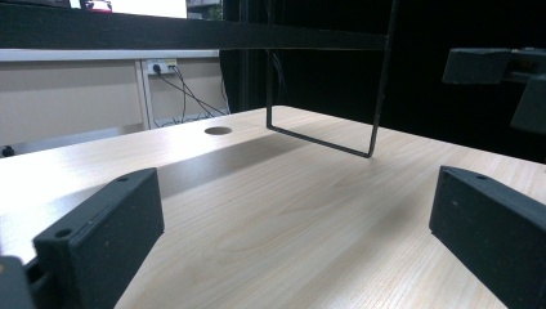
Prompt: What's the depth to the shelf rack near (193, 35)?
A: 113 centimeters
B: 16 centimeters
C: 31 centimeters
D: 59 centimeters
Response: B

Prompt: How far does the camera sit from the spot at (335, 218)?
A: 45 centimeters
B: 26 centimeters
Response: B

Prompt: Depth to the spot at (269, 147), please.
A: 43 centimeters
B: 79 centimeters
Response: A

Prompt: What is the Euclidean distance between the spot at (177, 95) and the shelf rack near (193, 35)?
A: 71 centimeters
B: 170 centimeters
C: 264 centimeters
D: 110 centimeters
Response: B

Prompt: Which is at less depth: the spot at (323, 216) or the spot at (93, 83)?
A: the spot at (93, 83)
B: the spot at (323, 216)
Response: B

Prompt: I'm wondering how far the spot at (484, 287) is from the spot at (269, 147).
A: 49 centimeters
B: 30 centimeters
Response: B

